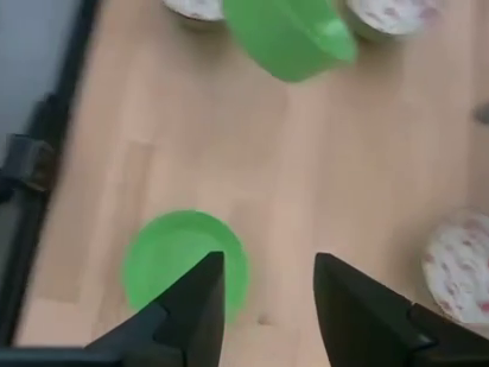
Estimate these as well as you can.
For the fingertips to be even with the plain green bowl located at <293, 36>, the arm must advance 19 cm.
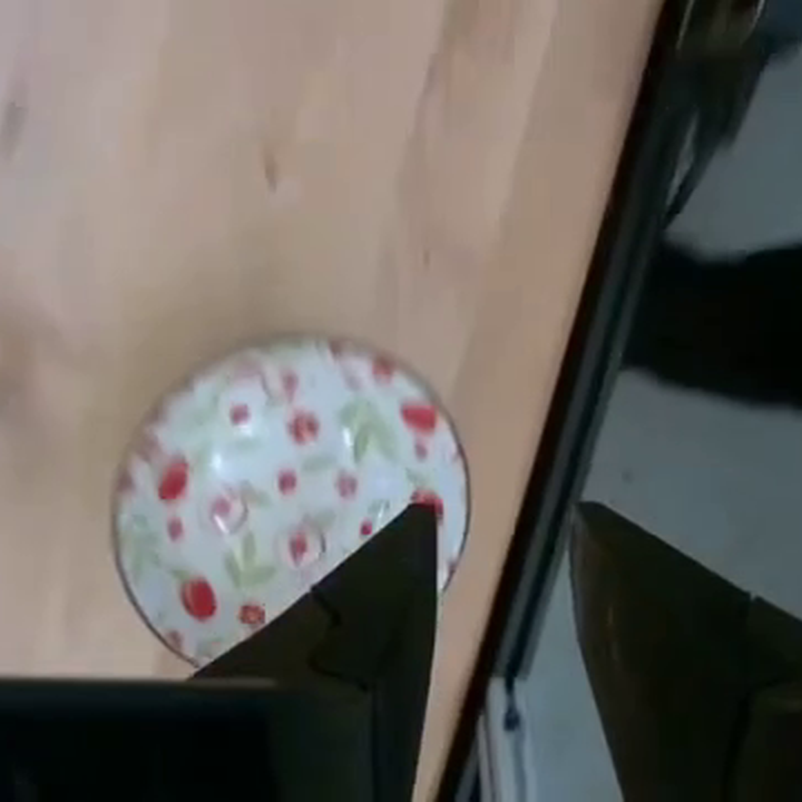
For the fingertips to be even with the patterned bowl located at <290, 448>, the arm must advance 16 cm.
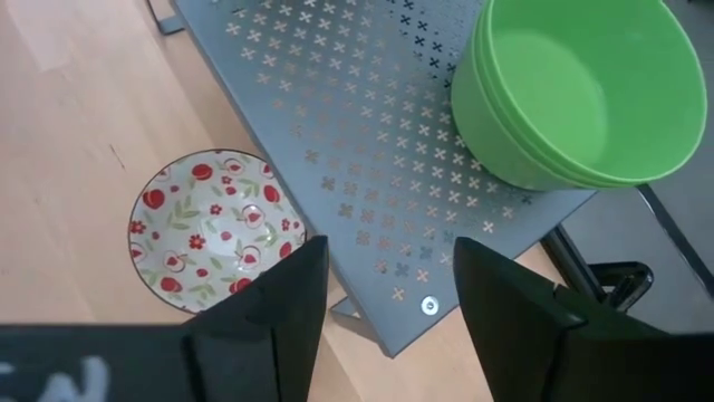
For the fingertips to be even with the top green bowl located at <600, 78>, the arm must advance 13 cm.
